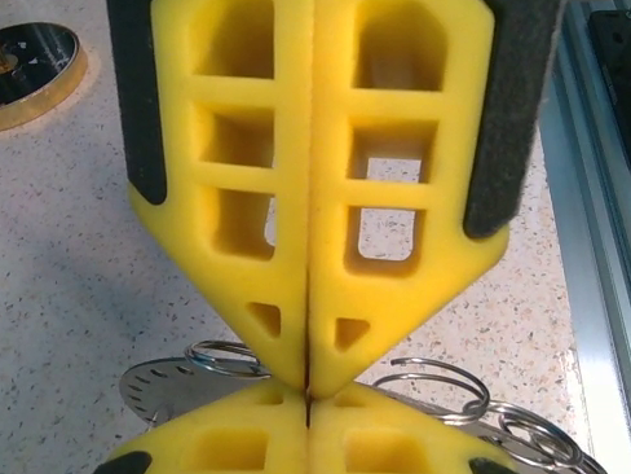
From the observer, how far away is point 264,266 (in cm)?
6.8

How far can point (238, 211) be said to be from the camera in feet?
0.240

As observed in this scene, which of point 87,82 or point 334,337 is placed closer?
point 334,337

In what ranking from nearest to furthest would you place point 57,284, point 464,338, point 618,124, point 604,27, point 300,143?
point 300,143, point 464,338, point 57,284, point 618,124, point 604,27

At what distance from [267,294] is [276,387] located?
22 millimetres

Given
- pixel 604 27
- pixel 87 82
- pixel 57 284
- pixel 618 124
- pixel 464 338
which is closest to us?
pixel 464 338

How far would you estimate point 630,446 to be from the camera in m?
0.244

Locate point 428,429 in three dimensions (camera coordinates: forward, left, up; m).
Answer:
(0.072, -0.016, -0.027)

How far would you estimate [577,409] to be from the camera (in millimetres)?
253

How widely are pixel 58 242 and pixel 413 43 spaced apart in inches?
13.73

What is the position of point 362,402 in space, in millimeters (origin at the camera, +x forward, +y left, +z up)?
(80, -7, -26)

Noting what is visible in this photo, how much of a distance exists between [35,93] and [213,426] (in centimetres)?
45.6

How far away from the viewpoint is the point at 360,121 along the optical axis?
0.061 m

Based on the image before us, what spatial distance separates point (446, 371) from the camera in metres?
0.271

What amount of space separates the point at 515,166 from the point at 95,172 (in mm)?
389

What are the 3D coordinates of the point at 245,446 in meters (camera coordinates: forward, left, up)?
(0.074, 0.010, -0.030)

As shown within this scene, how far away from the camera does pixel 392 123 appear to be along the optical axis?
0.199ft

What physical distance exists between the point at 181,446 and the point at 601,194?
351mm

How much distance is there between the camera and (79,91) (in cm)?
46.1

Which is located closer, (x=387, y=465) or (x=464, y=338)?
(x=387, y=465)

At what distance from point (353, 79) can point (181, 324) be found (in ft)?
0.875

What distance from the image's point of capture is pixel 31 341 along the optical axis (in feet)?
0.999

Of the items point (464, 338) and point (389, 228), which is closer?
point (464, 338)
